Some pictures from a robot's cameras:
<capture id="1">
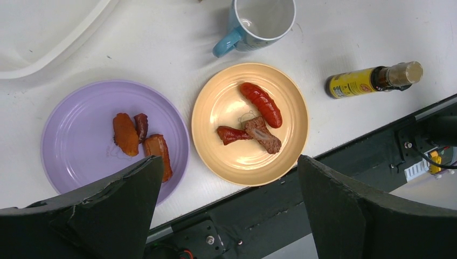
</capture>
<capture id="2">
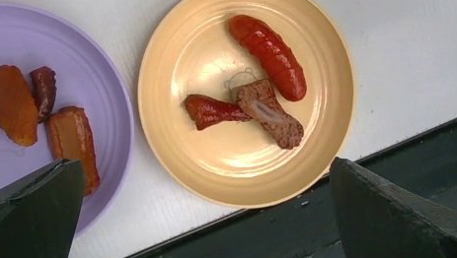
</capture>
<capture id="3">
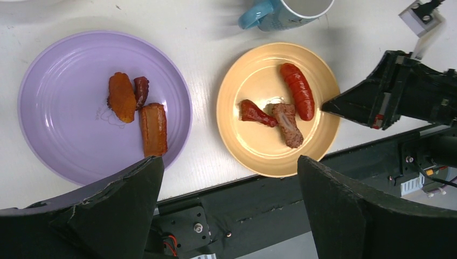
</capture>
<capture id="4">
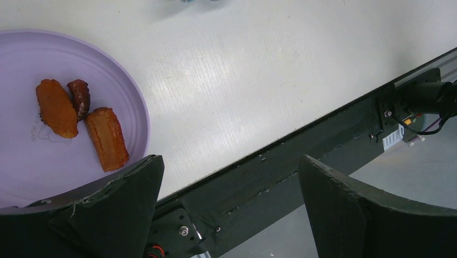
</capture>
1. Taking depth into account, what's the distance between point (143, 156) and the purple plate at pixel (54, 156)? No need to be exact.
97 millimeters
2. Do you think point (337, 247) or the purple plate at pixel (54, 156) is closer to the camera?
point (337, 247)
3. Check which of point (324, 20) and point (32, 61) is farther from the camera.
point (324, 20)
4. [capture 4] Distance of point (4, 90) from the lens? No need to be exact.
234 millimeters
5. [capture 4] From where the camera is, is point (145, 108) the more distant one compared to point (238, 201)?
nope
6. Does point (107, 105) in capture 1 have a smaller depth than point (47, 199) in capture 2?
nope
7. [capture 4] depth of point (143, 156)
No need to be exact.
278 millimeters
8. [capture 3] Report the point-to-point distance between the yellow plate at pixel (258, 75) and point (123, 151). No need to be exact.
223 millimeters
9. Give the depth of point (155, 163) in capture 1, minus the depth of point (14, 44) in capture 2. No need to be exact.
-193 millimeters
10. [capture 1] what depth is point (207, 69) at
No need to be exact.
381 millimeters
